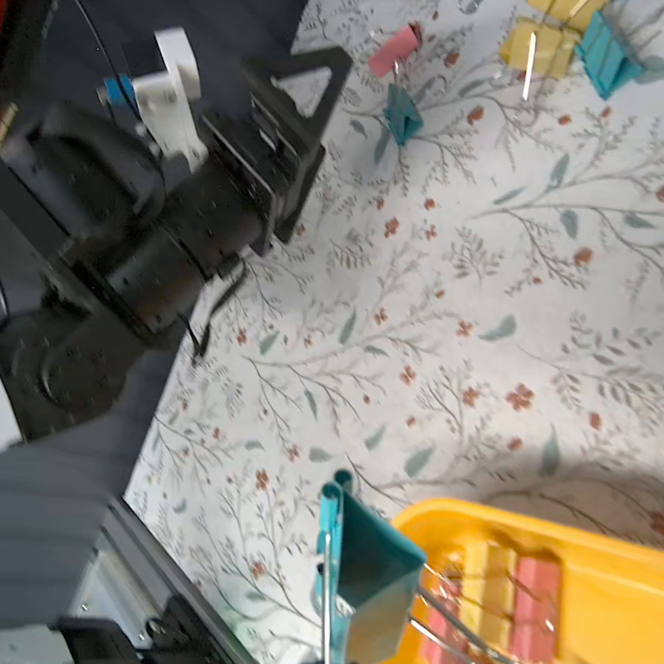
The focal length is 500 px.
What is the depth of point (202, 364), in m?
0.613
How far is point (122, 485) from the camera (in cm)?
69.7
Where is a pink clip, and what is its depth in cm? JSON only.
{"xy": [398, 49], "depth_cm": 47.6}
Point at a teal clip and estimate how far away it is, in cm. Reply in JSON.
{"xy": [610, 67], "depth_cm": 32.9}
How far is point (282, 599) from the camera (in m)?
0.434
